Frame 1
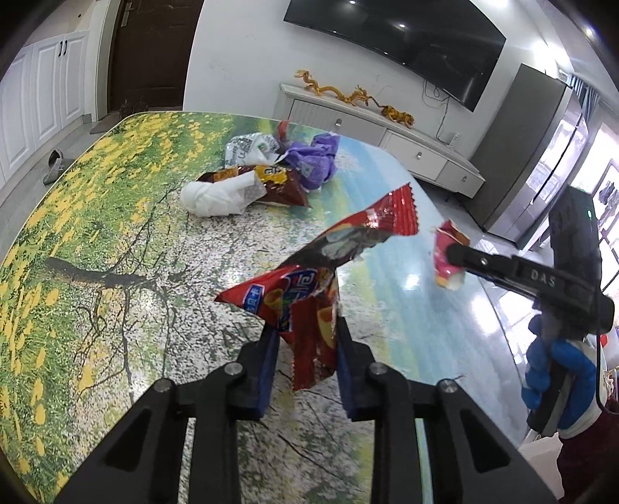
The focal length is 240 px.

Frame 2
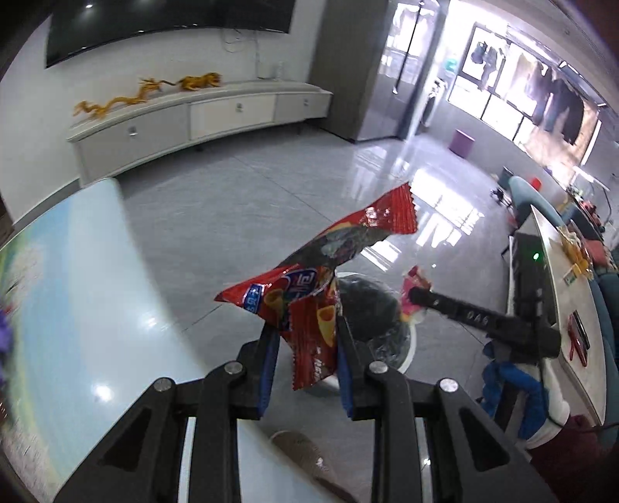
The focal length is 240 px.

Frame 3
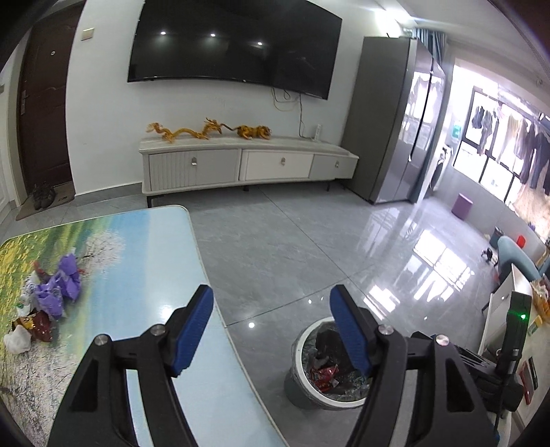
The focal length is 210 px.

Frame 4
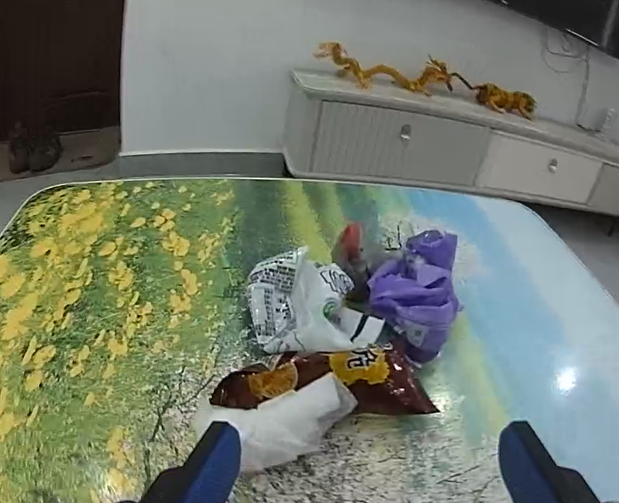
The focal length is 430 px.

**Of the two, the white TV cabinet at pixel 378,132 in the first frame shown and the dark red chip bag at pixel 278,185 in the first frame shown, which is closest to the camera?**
Should be the dark red chip bag.

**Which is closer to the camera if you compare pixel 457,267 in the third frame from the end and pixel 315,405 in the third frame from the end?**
I'd say pixel 315,405 in the third frame from the end.

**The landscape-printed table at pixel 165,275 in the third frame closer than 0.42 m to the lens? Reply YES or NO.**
YES

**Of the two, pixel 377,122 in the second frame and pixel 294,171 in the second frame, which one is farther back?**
Pixel 377,122 in the second frame is farther.

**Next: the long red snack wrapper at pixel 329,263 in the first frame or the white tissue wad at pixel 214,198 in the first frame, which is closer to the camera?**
Pretty sure it's the long red snack wrapper.

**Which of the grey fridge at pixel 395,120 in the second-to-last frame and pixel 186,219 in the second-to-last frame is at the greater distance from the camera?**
It's the grey fridge at pixel 395,120 in the second-to-last frame.

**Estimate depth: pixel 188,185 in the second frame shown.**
I'd estimate 1.019 m.

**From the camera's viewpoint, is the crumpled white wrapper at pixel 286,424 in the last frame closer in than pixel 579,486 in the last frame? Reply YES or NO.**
NO

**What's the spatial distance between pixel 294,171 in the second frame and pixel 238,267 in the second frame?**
I get 0.726 m.

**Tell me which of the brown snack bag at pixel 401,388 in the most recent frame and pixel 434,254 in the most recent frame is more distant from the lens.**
The farther one is pixel 434,254 in the most recent frame.

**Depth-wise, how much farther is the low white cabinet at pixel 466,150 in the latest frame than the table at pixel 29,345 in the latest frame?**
Roughly 1.103 m.

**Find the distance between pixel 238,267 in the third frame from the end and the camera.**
0.776 m, roughly.

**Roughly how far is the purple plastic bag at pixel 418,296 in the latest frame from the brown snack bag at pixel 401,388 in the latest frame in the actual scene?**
It's about 0.053 m.

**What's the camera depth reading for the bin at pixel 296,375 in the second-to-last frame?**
Approximately 0.368 m.

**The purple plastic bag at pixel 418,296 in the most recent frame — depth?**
Roughly 0.226 m from the viewpoint.

